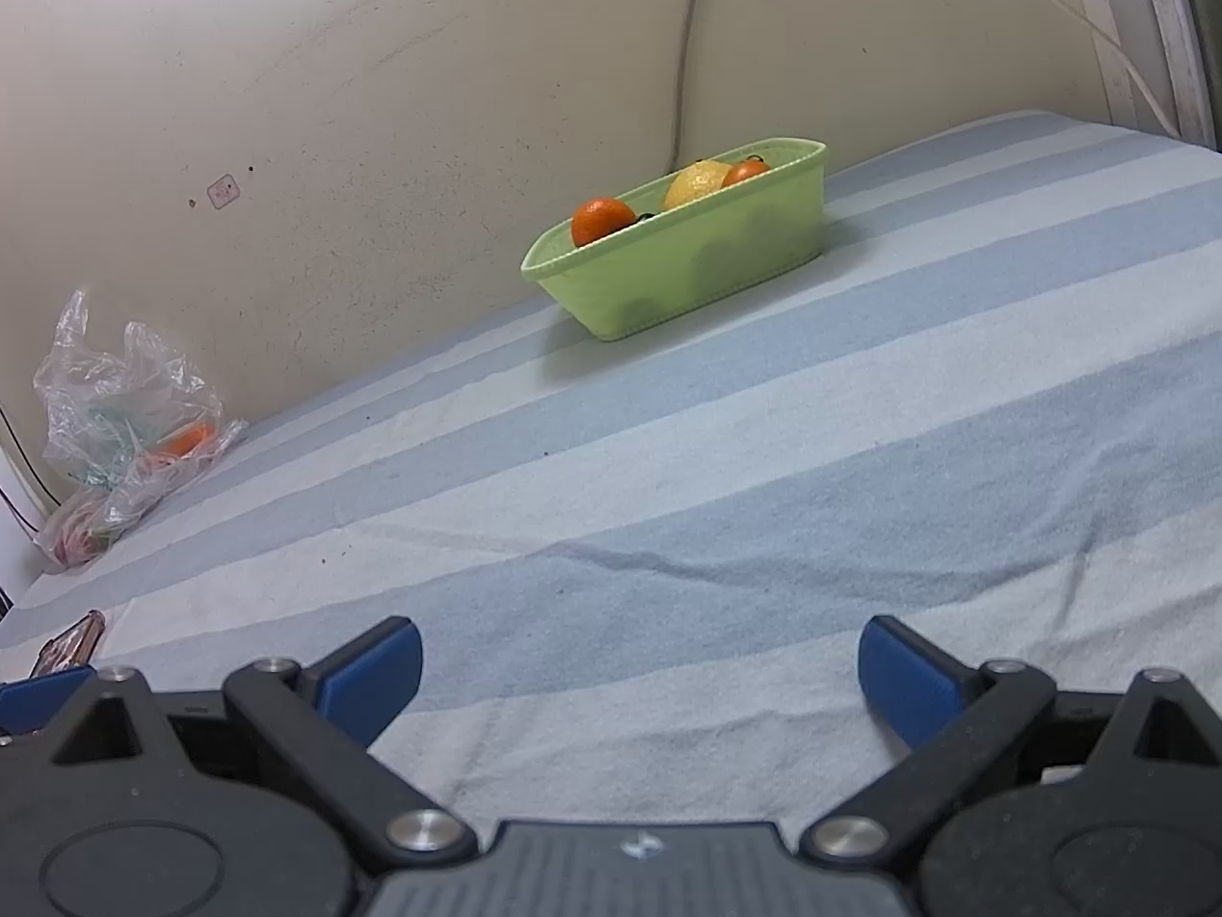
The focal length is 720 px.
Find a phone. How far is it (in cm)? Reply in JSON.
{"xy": [67, 651], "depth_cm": 34.0}
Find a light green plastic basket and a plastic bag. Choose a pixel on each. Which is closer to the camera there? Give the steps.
Light green plastic basket: pixel (748, 233), depth ≈ 33.1 cm
Plastic bag: pixel (137, 424), depth ≈ 59.3 cm
Comparison: 33.1 < 59.3
Closer to the camera: light green plastic basket
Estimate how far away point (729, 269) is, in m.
0.340
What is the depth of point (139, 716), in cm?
6.7
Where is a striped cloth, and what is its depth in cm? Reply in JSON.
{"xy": [1085, 403], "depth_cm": 17.0}
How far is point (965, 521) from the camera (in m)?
0.160
